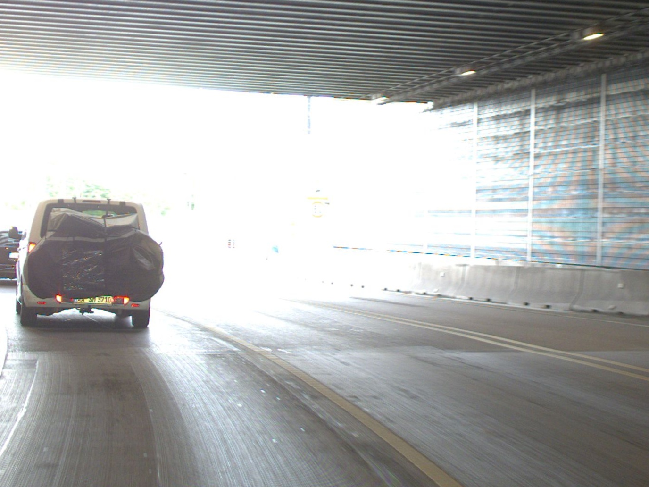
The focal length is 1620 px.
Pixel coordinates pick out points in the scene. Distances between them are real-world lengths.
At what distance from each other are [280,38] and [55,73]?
11772 mm

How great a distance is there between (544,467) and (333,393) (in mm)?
4536

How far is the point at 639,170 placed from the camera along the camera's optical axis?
107 feet

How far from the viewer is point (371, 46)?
3337cm

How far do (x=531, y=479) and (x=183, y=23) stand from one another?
22.3 meters

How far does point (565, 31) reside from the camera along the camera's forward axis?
96.3 feet

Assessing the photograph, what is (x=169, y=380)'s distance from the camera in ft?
50.8

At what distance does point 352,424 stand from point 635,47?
21243mm

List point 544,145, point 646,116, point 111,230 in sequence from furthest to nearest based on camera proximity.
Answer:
point 544,145 > point 646,116 > point 111,230

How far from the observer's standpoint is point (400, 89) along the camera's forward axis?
42.6 m

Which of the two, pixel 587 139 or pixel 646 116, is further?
pixel 587 139

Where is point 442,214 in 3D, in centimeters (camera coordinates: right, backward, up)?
(331, -4544, 82)

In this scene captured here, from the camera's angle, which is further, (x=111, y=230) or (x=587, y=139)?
(x=587, y=139)

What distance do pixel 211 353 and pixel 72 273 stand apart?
10.9 ft

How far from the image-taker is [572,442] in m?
11.2

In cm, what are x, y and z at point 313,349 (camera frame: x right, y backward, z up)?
(-13, -1933, -126)

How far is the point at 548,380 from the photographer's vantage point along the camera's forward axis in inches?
620

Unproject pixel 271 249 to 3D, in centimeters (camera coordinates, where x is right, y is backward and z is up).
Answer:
(-202, -6190, -25)

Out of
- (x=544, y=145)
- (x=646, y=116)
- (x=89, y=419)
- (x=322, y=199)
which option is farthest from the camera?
(x=322, y=199)

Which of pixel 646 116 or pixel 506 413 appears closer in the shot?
pixel 506 413

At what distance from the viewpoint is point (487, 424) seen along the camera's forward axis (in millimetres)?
12201

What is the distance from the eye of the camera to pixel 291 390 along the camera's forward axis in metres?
14.7

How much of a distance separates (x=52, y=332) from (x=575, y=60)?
53.8 feet
